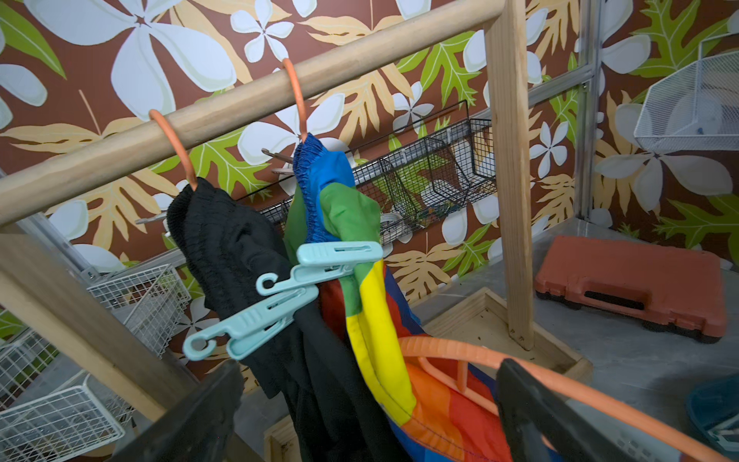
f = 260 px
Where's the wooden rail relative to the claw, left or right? left
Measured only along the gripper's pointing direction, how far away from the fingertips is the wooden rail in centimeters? 18.3
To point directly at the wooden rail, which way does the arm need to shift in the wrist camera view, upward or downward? up
